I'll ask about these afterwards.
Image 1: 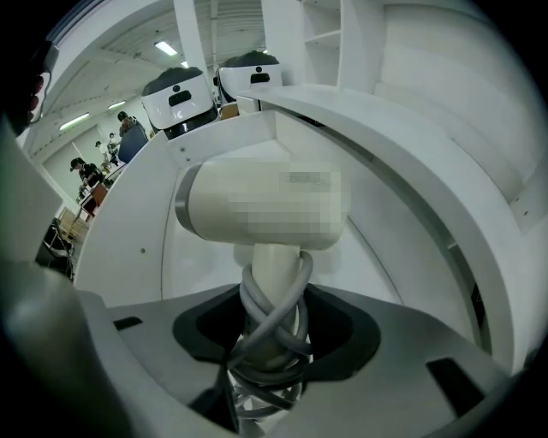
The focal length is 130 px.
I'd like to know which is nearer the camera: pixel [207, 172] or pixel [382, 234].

Pixel [207, 172]

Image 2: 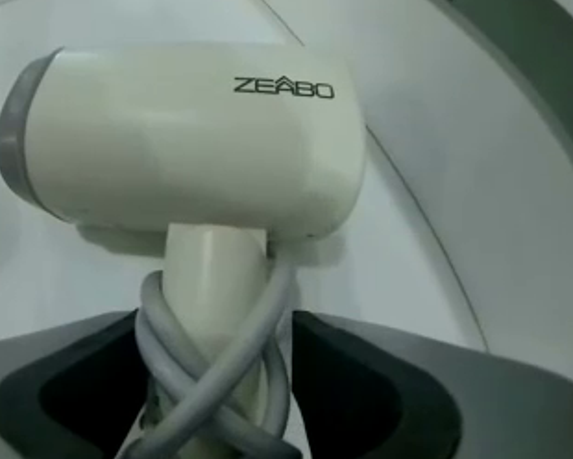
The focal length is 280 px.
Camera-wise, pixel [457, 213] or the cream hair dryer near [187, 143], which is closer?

The cream hair dryer near [187, 143]

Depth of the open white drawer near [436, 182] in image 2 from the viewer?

12.9 cm

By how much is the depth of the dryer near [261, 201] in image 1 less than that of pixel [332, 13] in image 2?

5.9 cm

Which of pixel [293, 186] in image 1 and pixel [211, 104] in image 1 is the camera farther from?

Pixel [211, 104] in image 1

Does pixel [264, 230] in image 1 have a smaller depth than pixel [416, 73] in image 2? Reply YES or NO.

YES

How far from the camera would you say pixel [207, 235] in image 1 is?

8.6 cm

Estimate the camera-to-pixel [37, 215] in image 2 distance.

10.8 cm

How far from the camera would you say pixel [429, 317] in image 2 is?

14.3 cm

